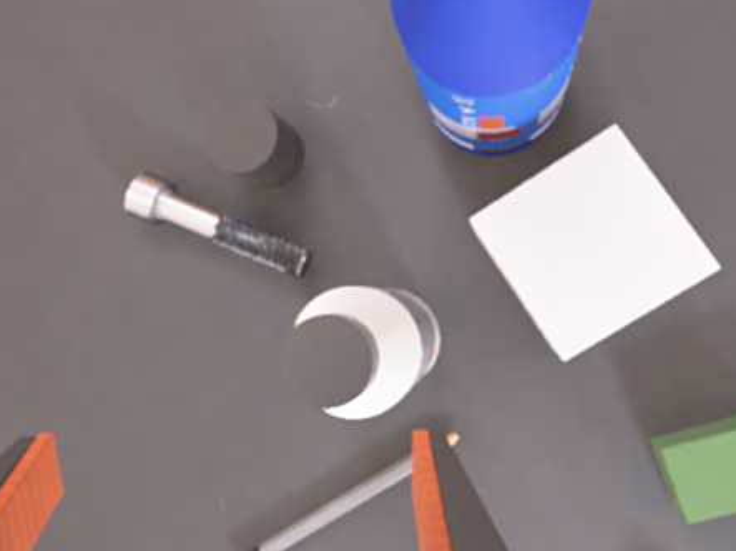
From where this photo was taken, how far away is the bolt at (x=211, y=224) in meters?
0.353 m
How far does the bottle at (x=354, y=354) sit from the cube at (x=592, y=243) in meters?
0.109 m
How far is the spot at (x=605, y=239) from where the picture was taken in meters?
0.276 m
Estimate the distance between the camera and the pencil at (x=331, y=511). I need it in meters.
0.351 m
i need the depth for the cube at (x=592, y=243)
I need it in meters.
0.277 m
